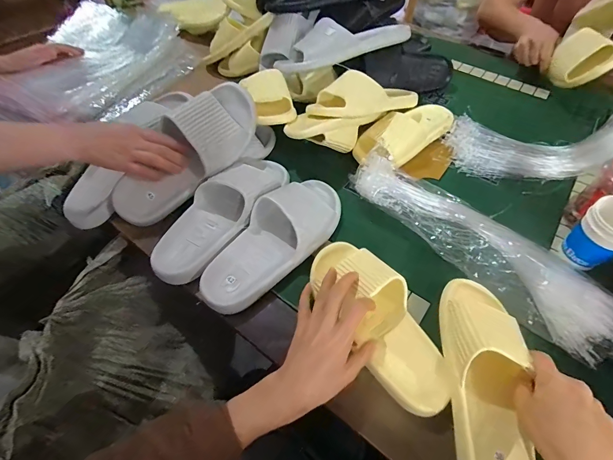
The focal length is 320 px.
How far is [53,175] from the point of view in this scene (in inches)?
25.56

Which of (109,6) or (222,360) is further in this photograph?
(109,6)

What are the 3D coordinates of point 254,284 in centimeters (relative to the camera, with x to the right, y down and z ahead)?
(-7.4, 7.9, 45.8)

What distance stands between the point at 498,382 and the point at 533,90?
0.75 m

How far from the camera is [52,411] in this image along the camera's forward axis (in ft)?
1.31

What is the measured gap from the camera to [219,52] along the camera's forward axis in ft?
2.79

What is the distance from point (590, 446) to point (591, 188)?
399mm

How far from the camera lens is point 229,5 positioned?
2.869 ft

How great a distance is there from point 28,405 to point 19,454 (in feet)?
0.33

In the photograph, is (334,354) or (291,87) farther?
(291,87)

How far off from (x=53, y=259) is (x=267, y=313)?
1.989 feet

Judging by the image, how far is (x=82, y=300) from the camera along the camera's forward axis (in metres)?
0.47

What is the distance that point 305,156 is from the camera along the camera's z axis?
0.63 meters

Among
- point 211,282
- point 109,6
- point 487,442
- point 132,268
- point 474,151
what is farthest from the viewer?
point 109,6

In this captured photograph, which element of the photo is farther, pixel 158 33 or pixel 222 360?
pixel 158 33

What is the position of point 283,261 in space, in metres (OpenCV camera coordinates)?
(-0.034, 0.047, 0.474)

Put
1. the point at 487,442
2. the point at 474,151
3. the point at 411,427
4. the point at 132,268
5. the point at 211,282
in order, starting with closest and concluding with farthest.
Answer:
the point at 487,442 → the point at 411,427 → the point at 211,282 → the point at 132,268 → the point at 474,151

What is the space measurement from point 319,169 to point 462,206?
0.27 m

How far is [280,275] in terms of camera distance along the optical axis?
470mm

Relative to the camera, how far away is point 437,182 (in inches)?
23.79

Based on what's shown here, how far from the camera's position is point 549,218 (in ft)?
1.79

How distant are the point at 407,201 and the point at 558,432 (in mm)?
330

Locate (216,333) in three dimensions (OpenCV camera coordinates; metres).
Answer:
(-0.170, 0.196, 0.607)
